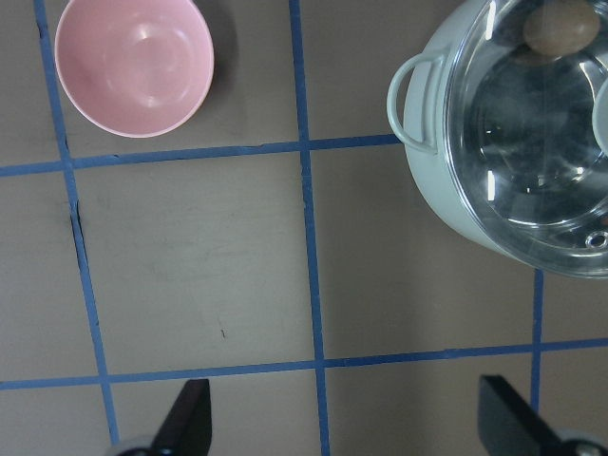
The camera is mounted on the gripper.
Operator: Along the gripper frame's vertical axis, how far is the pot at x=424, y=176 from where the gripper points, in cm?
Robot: 8.0 centimetres up
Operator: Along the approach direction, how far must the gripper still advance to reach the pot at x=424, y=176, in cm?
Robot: 22.1 centimetres
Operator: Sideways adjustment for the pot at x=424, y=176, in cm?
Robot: 8.7 centimetres right
